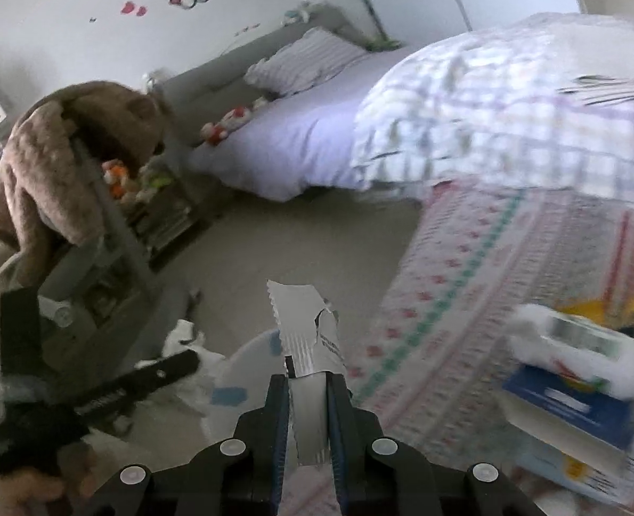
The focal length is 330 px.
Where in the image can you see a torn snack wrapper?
(306, 331)

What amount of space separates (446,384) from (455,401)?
0.018 metres

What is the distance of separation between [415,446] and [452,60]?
574mm

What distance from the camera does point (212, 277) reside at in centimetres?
126.4

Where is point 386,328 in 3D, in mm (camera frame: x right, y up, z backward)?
(73, -73, -333)

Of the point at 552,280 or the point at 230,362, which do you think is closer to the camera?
the point at 552,280

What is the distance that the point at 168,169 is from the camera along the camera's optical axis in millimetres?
1519

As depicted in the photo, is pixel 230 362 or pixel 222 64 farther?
pixel 222 64

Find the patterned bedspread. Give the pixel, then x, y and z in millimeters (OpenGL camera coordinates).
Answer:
(465, 267), at (168, -7, -346)

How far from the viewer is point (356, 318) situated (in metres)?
0.785

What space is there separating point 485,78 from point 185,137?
4.896ft

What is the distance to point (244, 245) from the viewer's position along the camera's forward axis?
1350 mm

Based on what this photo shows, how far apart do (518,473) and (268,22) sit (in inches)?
92.71

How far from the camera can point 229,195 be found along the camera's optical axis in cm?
183.5

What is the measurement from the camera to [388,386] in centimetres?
28.1

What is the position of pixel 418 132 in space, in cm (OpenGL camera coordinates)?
(15.8, 20.0, -47.4)

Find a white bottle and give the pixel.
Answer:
[588,346]

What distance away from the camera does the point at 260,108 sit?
1.507 metres

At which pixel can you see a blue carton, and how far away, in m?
(567, 406), 0.132 m

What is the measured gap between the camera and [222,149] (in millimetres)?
1296

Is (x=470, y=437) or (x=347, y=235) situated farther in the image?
(x=347, y=235)
